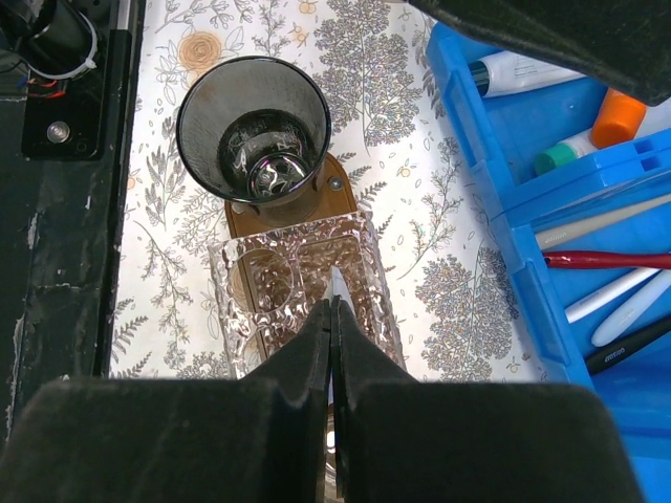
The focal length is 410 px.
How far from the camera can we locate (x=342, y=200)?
323 millimetres

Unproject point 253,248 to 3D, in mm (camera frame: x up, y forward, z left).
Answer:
(4, 238, 48)

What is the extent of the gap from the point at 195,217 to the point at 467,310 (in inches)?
9.48

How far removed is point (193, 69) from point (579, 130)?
34.4 centimetres

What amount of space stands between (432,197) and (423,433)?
0.333 metres

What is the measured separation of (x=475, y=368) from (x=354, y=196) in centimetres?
17.2

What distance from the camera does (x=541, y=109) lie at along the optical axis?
1.162 feet

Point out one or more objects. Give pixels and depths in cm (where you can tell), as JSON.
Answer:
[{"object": "holder", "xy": [282, 283], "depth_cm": 23.6}, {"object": "toothpaste", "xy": [333, 281]}]

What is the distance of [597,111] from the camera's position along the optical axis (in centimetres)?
35.2

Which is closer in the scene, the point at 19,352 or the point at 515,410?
the point at 515,410

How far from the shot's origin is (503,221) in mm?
297

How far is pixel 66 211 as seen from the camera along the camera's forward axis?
1.167 feet

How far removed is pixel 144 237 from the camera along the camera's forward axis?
0.350 metres

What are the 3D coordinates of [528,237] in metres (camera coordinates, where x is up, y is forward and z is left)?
(0.013, 0.288, -0.135)

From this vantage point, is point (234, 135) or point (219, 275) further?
point (234, 135)

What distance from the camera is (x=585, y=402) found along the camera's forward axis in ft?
0.111

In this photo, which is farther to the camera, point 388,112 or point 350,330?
point 388,112

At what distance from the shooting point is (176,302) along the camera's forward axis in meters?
0.342
